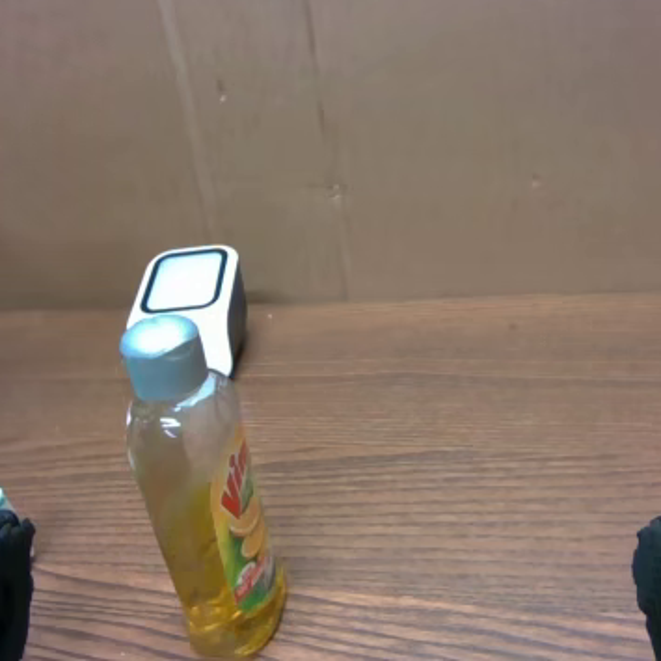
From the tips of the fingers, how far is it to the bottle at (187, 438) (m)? 0.160
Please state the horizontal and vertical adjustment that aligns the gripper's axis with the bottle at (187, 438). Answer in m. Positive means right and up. -0.065, -0.071
